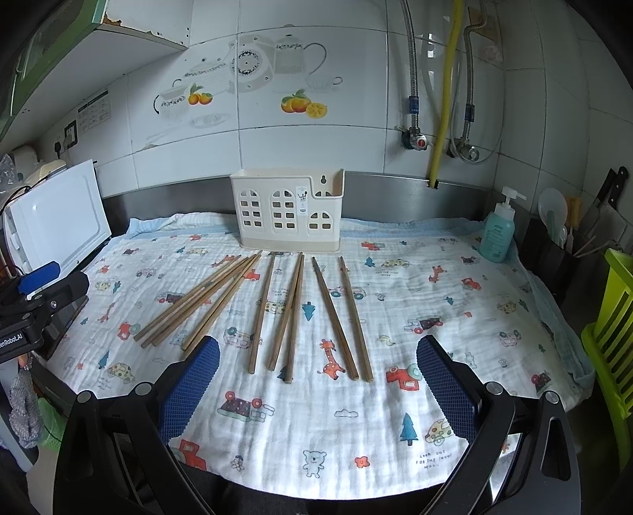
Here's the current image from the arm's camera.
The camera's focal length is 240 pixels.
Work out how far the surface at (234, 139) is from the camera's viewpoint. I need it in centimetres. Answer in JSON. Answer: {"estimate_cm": 48.0}
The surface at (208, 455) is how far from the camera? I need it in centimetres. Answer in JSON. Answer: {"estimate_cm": 15.6}
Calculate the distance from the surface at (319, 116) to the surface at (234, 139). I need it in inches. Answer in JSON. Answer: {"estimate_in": 7.9}
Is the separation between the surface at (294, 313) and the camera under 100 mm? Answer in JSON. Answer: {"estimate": false}
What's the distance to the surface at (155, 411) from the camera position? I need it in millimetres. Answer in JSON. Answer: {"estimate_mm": 56}
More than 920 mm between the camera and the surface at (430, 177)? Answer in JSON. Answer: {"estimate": false}
